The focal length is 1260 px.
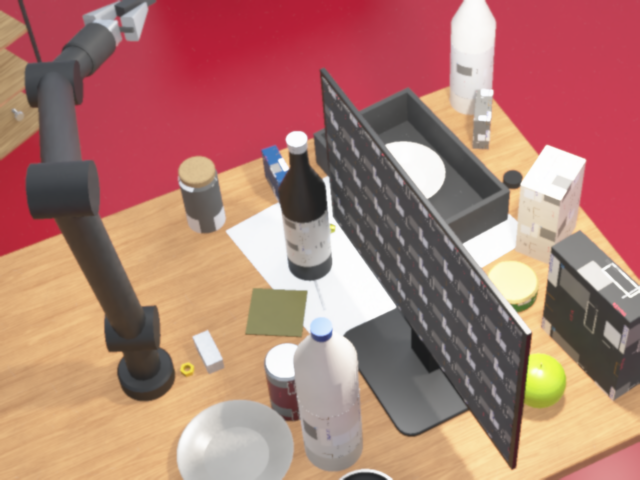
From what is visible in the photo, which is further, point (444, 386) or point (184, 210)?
point (184, 210)

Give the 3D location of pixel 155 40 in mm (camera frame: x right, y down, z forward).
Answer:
(-461, -559, 3544)

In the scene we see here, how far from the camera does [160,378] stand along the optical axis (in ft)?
6.401

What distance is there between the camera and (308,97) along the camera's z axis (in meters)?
3.364

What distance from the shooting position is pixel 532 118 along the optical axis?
326.4 cm

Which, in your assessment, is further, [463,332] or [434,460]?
[434,460]

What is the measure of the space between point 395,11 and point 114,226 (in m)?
1.600

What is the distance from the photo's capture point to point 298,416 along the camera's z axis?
191.5cm

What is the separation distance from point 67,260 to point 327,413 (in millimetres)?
638

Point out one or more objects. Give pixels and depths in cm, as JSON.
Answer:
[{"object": "jar", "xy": [201, 195], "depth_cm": 209.0}, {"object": "bottle", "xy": [328, 397], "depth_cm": 171.1}]

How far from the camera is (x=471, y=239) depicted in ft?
6.978

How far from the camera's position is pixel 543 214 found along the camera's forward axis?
200.1 cm

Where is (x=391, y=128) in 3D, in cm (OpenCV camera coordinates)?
(13.0, -20.3, 229.8)

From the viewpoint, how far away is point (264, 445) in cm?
190.1

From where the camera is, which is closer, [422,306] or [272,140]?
[422,306]

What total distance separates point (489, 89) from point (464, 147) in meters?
0.181

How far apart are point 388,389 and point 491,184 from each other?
1.352 feet

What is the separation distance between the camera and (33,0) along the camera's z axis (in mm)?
3687
